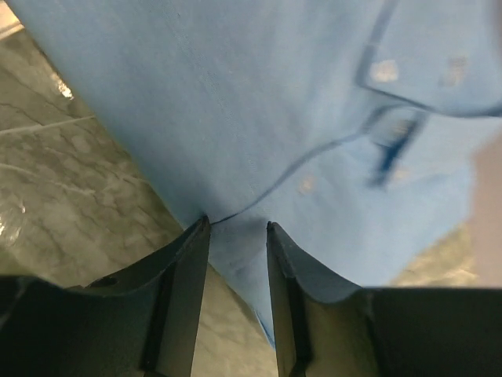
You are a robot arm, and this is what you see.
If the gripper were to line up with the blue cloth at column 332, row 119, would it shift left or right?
right
